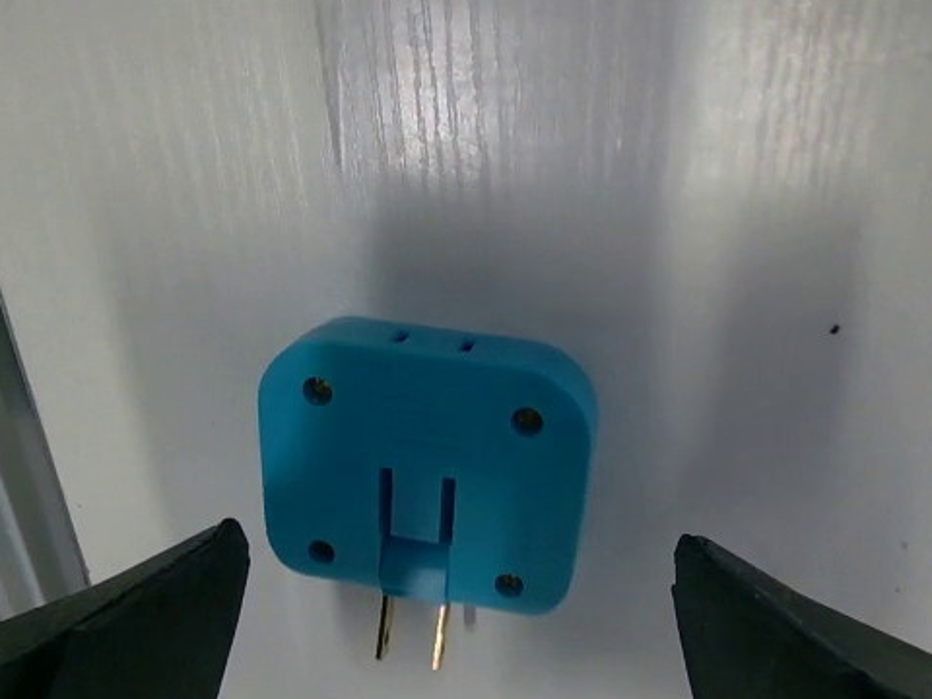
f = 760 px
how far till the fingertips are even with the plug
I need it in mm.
Roughly 10 millimeters
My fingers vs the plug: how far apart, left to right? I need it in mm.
Left 6 millimeters
